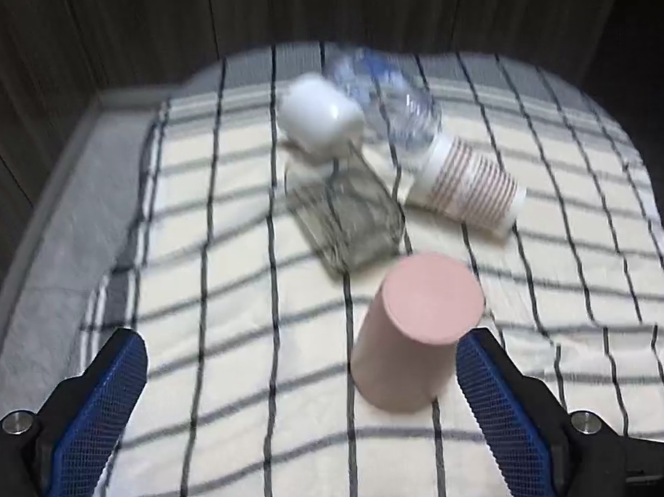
**If x runs from the photo's left edge rightward, is the white cup at pixel column 320, row 119's x minus the pink cup at pixel column 427, row 303's x negative?**
yes

**Hauling the pink cup at pixel column 427, row 303 over to the white cup at pixel column 320, row 119, which side of the pink cup at pixel column 427, row 303 is the trailing side, right or left?**
right

